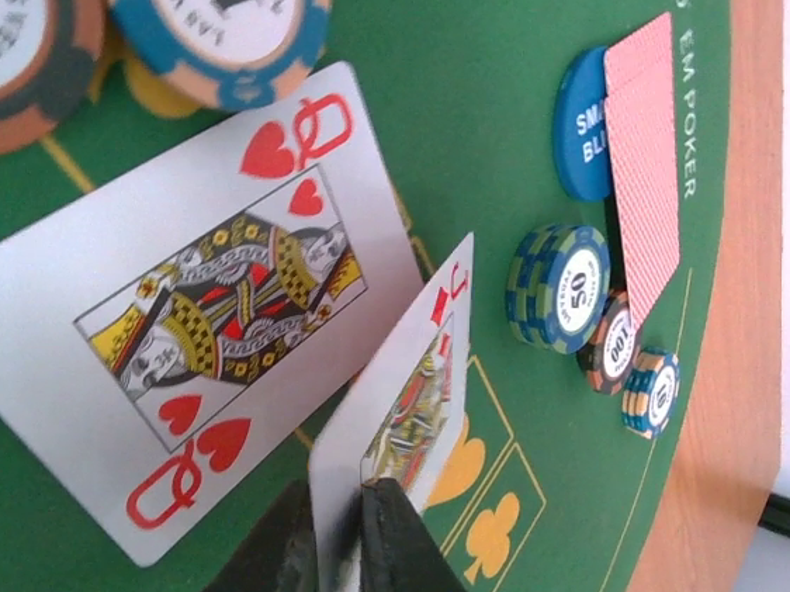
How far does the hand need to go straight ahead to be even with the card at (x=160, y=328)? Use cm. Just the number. 1.5
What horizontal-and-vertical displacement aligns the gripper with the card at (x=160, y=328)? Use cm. 3.3 to the left, 2.7 up
